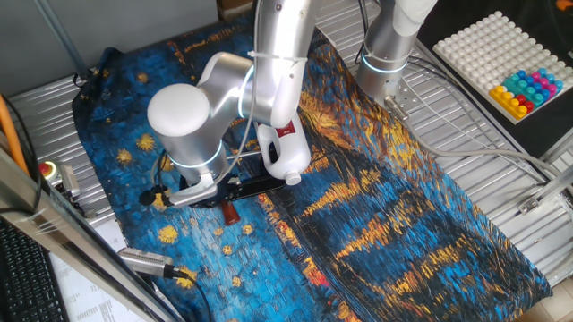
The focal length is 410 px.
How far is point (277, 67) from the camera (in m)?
0.665
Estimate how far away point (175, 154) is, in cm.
67.7
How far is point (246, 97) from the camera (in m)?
0.684
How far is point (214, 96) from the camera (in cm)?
65.1
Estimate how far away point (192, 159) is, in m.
0.695
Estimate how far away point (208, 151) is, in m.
0.695
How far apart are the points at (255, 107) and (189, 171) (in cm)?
17.3
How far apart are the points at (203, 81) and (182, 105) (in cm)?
8.2
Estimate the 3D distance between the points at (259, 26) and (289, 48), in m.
0.063
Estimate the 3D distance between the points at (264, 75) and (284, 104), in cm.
5.6
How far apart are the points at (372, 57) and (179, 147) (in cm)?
64.1
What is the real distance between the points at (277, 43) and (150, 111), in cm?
22.2
